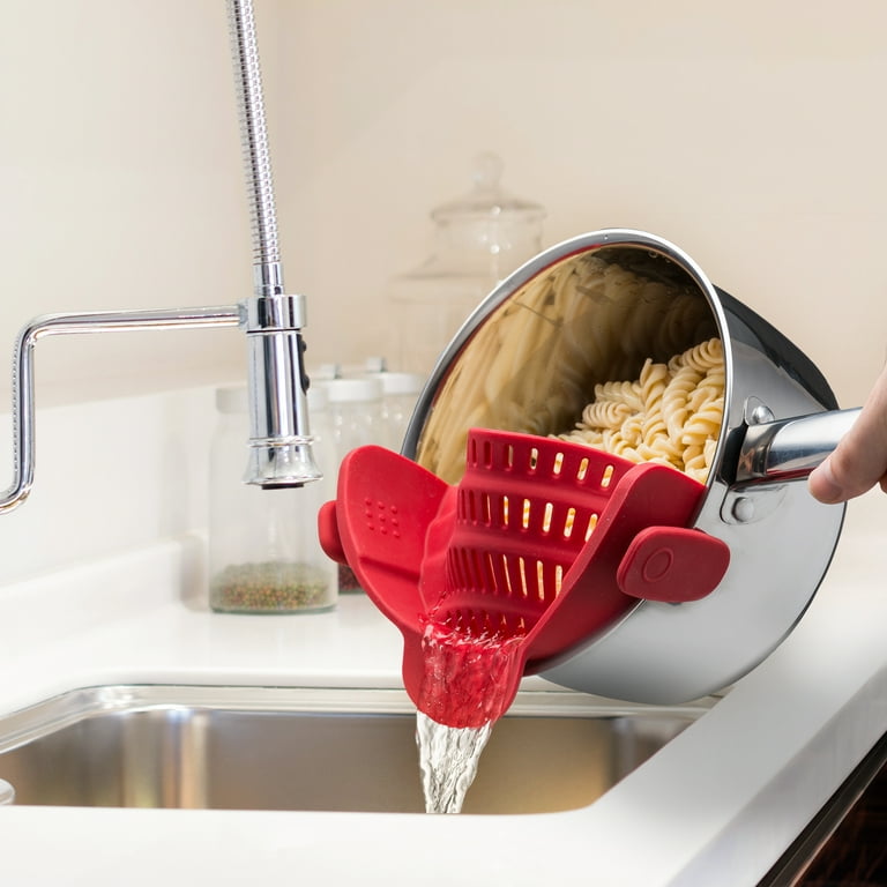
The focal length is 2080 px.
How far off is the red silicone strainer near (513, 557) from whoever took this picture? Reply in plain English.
That's 1.100m.

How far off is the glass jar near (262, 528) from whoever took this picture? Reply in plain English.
That's 1.494m.

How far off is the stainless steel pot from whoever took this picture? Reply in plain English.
That's 1.044m.

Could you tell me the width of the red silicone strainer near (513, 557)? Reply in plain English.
Just about 0.202m.

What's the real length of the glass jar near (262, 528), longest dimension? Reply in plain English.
0.166m.

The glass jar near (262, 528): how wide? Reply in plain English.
That'd be about 0.089m.

